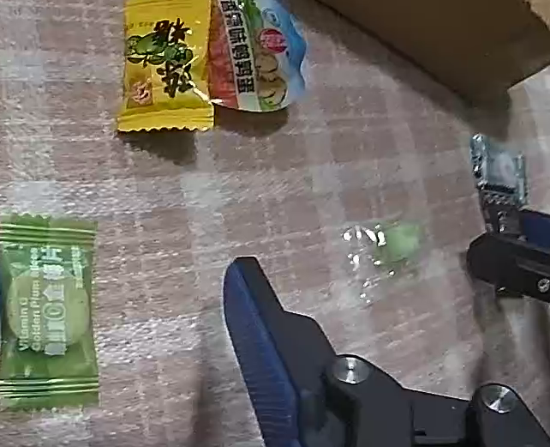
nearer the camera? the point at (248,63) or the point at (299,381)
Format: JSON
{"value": "point at (299,381)"}
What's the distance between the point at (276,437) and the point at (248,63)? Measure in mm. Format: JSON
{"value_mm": 107}
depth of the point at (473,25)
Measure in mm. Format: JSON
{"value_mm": 195}
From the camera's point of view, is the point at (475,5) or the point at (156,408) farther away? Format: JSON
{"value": "point at (475,5)"}
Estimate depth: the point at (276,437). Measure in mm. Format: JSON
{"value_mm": 86}
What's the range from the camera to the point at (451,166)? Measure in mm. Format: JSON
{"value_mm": 228}
